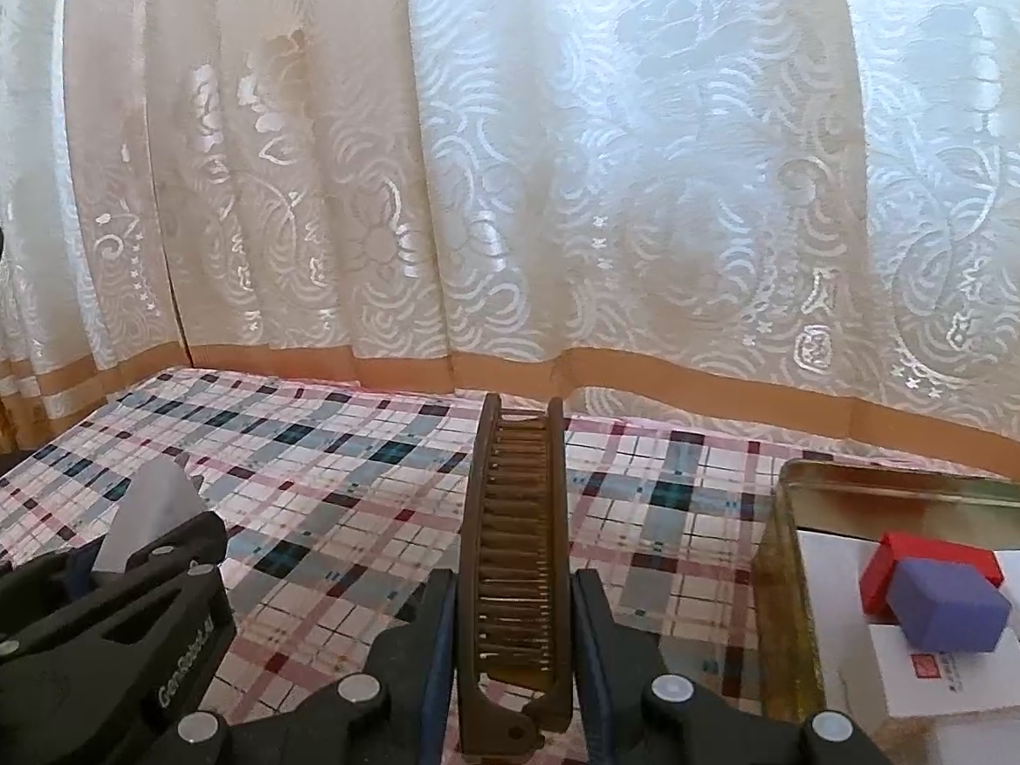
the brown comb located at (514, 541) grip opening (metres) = 0.024
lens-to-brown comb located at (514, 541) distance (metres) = 0.121
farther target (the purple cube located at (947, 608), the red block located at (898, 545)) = red block
